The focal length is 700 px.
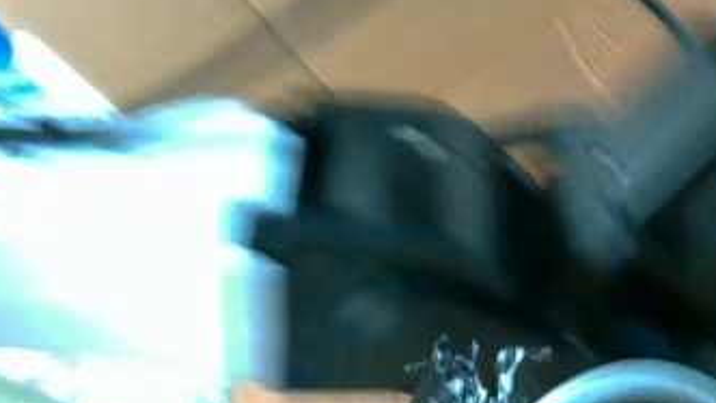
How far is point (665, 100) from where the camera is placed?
0.567 ft

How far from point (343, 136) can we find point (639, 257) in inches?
3.31

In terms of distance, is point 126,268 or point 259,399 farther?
point 259,399

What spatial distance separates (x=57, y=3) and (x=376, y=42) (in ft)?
1.098

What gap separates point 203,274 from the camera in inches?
6.14

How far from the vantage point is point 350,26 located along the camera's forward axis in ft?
2.602

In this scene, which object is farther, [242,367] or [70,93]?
[70,93]

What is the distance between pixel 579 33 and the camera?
2.385 feet

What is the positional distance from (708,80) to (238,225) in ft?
0.386

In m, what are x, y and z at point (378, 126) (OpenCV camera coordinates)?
(0.006, -0.021, 0.198)

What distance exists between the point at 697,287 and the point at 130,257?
13.7cm

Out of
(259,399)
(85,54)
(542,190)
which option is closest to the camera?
(542,190)

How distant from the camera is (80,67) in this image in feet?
2.681

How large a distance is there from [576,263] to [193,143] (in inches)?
4.08

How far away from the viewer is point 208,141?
0.602 ft

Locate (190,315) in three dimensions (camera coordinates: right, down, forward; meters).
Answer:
(-0.035, 0.024, 0.160)

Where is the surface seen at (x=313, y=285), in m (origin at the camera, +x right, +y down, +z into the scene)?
(-0.009, 0.018, 0.157)

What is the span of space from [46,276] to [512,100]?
2.043 feet

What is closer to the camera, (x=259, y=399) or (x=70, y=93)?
(x=259, y=399)

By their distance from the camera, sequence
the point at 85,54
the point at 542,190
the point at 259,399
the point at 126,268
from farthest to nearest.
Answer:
1. the point at 85,54
2. the point at 259,399
3. the point at 542,190
4. the point at 126,268

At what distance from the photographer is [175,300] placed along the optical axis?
159mm

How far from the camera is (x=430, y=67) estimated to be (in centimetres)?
82.7

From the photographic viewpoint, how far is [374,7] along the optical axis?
77.9cm
